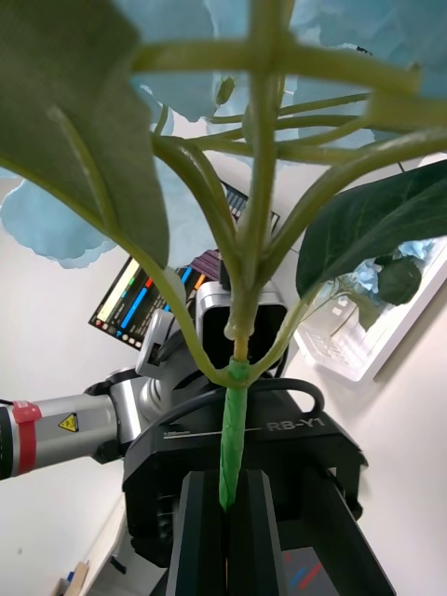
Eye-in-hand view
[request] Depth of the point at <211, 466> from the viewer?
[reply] 17.0 centimetres.
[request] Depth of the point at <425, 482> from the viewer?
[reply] 46.6 centimetres.
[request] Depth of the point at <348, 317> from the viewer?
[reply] 83.6 centimetres.
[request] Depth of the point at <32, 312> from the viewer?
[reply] 234.3 centimetres.
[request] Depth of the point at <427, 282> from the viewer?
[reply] 59.2 centimetres.
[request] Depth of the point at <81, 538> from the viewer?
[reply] 288.3 centimetres.
